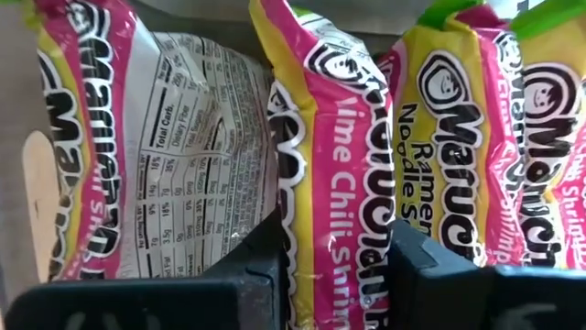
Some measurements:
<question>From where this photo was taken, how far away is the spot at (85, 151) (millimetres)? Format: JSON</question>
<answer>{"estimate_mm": 73}</answer>
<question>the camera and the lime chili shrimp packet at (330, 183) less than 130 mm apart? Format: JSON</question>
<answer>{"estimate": true}</answer>
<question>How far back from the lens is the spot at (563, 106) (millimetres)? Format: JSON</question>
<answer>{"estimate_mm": 95}</answer>
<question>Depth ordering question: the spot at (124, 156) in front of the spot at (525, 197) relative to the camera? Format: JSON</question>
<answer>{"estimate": true}</answer>
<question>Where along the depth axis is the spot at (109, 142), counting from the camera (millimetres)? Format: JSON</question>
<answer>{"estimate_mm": 73}</answer>
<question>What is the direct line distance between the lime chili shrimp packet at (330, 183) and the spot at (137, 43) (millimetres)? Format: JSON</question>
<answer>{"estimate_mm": 60}</answer>
